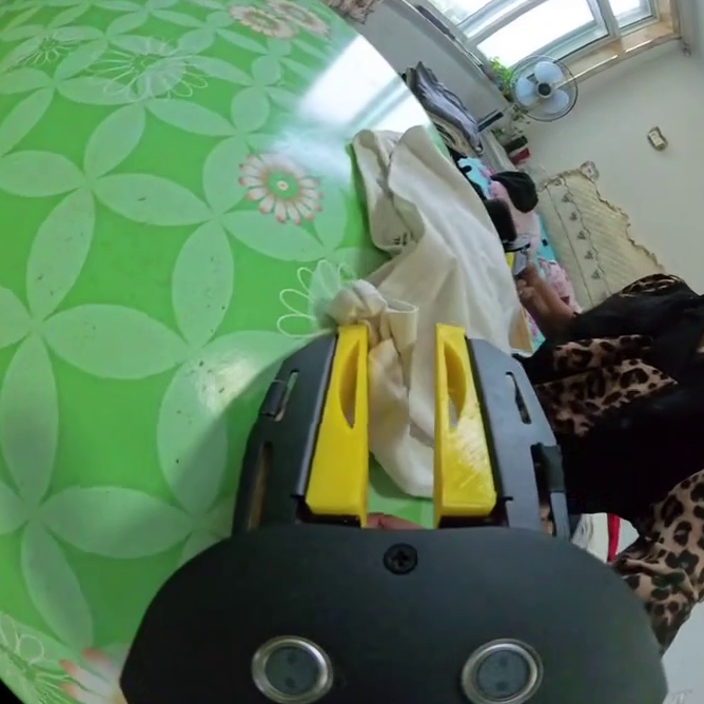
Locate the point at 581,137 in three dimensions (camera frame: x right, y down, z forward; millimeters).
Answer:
(2158, -2054, 1783)

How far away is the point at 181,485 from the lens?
115mm

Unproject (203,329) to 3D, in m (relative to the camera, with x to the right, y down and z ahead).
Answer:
(-0.075, -0.010, 0.139)

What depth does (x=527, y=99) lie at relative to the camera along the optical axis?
1.495 m

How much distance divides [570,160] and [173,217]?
3301 millimetres

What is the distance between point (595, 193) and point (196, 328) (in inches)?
122.36

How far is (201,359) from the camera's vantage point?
13.6cm

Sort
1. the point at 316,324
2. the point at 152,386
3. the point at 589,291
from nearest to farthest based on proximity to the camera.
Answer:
the point at 152,386, the point at 316,324, the point at 589,291

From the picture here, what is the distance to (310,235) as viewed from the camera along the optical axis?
19.4cm

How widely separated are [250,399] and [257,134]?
19.5cm

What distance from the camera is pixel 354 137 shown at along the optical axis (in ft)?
0.815

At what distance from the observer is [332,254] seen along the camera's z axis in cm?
20.3

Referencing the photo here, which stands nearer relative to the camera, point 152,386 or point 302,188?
point 152,386

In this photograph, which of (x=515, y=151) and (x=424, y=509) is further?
(x=515, y=151)

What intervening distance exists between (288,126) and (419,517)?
0.327 meters

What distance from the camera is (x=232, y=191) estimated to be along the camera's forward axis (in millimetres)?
164

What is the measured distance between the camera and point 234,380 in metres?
0.144

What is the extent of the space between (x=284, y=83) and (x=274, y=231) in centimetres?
19.3

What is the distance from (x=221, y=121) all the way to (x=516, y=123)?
133.00 inches

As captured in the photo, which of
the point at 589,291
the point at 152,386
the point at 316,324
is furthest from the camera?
the point at 589,291

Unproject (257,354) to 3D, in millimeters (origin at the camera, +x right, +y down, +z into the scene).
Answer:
(-50, 2, 154)

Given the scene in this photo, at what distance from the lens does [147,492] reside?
0.104m
